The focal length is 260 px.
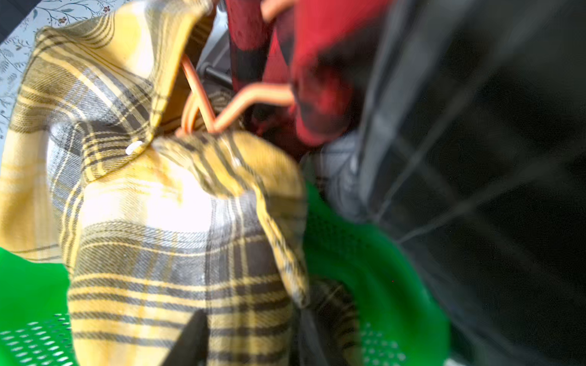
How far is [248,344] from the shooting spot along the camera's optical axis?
79mm

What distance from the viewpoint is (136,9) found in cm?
17.8

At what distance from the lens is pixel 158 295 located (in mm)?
104

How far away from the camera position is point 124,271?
0.109 metres

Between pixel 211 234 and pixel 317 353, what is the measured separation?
0.202 feet

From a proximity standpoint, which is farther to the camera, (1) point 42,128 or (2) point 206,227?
(1) point 42,128

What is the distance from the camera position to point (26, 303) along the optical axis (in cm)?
23.1

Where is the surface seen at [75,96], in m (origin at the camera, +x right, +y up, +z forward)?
(-0.151, 0.056, 0.158)

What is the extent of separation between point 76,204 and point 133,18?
134 mm

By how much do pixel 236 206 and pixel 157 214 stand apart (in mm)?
46

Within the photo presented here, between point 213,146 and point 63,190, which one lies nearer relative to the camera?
point 213,146

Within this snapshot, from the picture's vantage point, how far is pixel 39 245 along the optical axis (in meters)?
0.179

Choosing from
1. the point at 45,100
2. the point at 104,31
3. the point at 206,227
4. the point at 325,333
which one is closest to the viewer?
the point at 325,333

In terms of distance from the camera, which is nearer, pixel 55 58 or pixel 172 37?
pixel 172 37

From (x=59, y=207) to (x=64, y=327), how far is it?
17.3cm

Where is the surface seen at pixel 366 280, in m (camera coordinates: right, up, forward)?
(0.064, -0.082, 0.245)

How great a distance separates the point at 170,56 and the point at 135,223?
0.088 meters

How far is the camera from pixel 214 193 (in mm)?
115

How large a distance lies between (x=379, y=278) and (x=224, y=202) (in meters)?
0.170

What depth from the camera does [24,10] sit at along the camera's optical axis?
0.453 m

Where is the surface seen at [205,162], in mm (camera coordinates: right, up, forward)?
(-44, 10, 122)

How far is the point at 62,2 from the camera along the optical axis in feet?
1.415

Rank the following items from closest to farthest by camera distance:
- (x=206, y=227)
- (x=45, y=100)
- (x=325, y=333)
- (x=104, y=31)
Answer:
1. (x=325, y=333)
2. (x=206, y=227)
3. (x=45, y=100)
4. (x=104, y=31)
